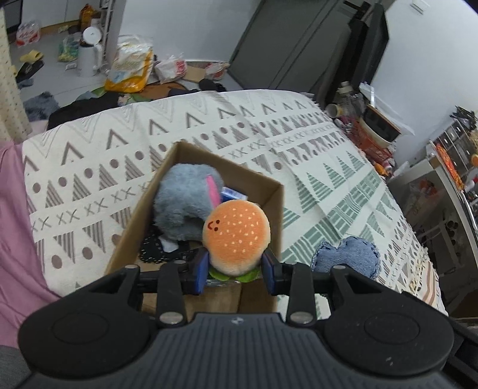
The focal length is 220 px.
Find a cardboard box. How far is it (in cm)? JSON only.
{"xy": [249, 297], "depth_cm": 24.5}
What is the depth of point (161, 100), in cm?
41.9
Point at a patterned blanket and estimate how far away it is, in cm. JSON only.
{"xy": [88, 171], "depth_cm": 28.3}
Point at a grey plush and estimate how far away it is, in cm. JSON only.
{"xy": [183, 206], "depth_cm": 21.8}
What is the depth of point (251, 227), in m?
0.14
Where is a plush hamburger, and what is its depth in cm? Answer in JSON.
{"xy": [236, 231], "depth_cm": 13.6}
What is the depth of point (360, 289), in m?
0.08
